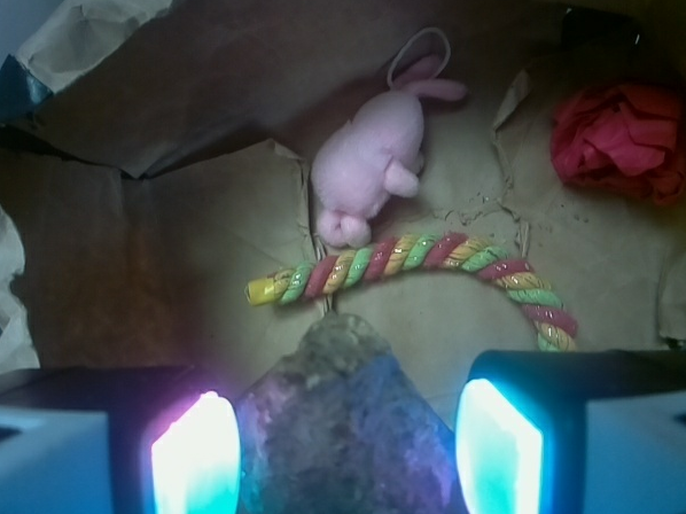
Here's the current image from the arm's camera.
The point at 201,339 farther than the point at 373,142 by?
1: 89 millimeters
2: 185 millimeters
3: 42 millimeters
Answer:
3
